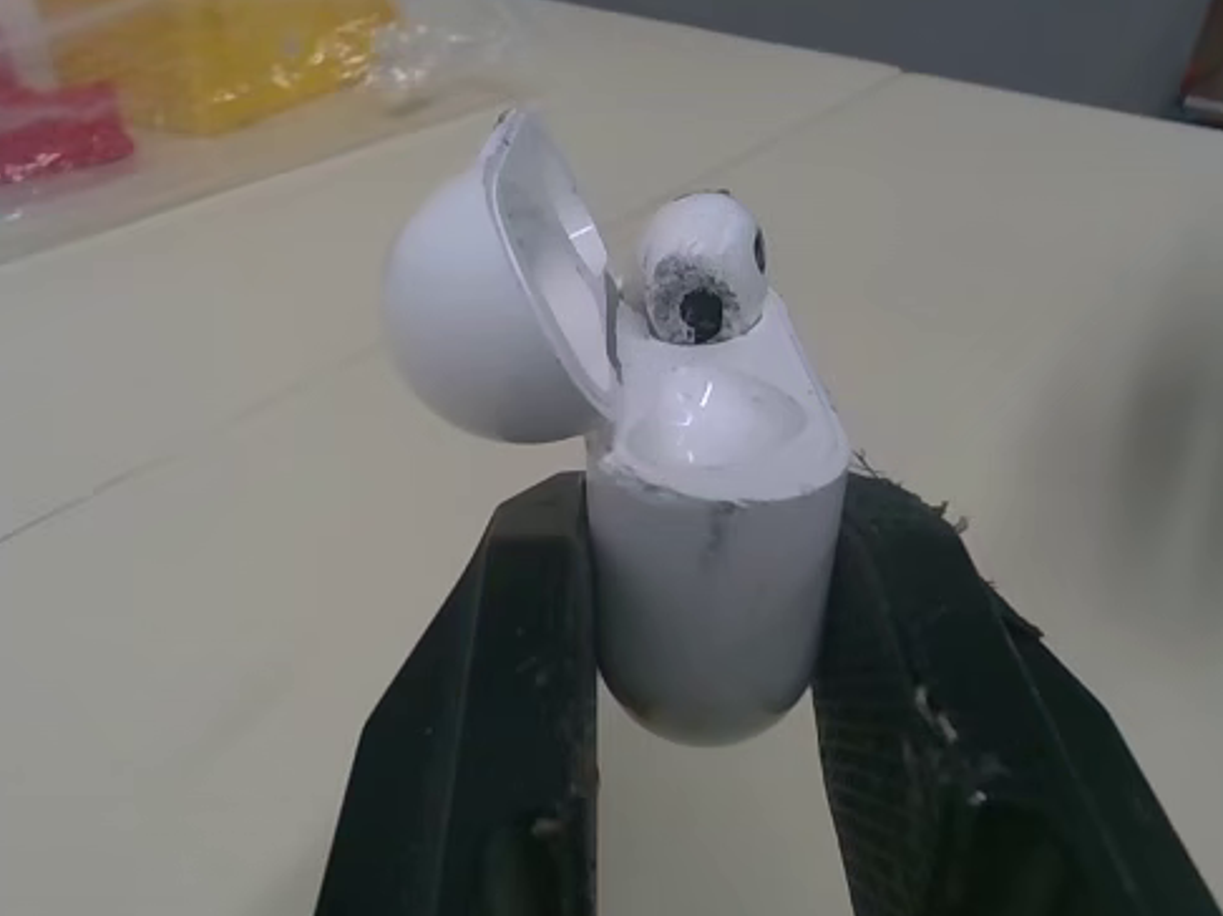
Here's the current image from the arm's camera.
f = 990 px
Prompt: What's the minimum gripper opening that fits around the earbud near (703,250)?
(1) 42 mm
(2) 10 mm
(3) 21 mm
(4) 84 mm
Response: 2

